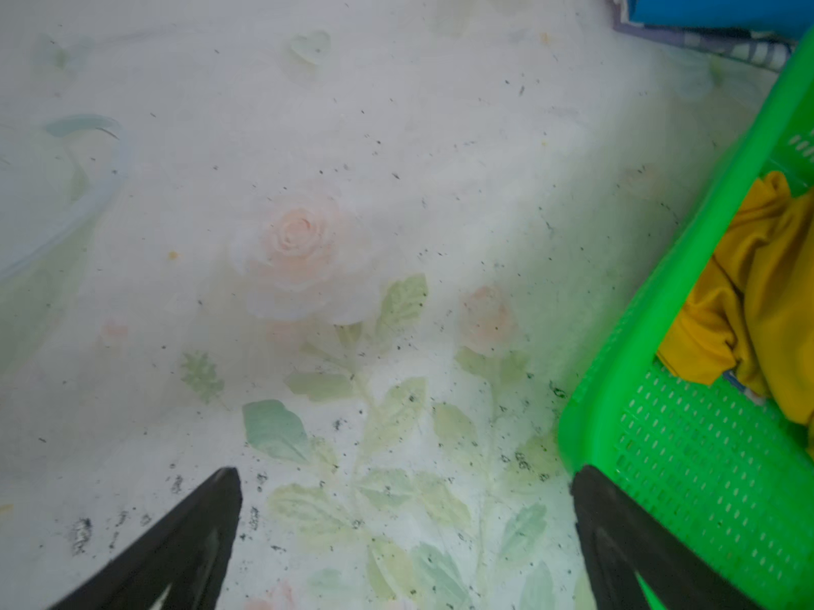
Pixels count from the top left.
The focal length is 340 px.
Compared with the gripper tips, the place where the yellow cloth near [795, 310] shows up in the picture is higher.
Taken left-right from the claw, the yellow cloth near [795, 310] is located 8.8 inches right.
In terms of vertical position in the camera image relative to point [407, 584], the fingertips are further up.
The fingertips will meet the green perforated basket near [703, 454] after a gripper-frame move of 8.3 inches right, 4.5 inches down and 4.1 inches forward.
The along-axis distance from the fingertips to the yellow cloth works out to 4.2 inches.
